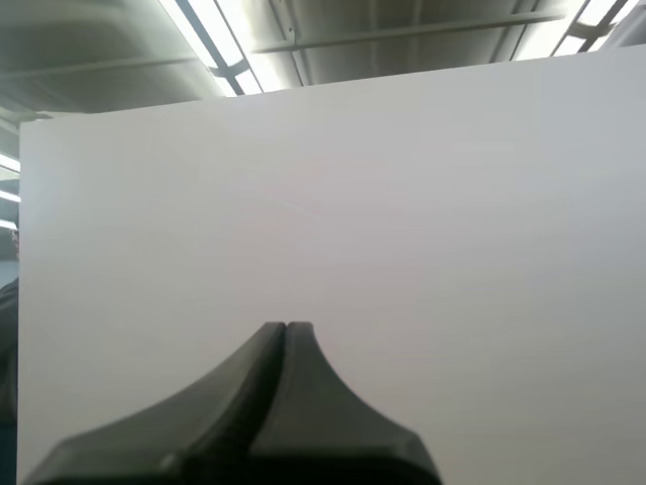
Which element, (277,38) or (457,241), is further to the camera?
(277,38)

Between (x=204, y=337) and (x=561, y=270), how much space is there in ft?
1.424

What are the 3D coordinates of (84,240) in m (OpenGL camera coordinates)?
(-0.344, 0.001, -0.544)

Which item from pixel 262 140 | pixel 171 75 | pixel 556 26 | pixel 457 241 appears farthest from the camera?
pixel 171 75

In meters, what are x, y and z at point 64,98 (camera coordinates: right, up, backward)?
(-2.190, 1.176, -3.197)

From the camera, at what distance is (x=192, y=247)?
51.7cm

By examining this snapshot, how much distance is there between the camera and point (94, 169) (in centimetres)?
55.7

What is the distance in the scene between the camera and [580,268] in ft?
1.428

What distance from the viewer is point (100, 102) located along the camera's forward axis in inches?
130.84

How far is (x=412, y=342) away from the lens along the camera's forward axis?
0.456 m

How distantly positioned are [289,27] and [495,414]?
2.861m

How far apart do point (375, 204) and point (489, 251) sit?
0.469ft

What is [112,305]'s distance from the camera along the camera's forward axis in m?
0.525

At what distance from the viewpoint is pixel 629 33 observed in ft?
7.344

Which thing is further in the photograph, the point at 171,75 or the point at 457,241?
the point at 171,75

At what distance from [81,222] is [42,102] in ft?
11.673

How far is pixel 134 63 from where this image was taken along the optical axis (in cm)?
283.3

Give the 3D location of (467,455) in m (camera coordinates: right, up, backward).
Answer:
(0.154, -0.239, -0.435)

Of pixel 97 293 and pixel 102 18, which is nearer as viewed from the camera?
pixel 97 293

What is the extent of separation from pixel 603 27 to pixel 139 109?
2849mm

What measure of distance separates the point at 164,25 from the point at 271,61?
2.803 feet

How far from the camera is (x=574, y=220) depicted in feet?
1.451

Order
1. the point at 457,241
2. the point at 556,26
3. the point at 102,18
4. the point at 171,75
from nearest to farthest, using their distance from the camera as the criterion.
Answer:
1. the point at 457,241
2. the point at 102,18
3. the point at 556,26
4. the point at 171,75
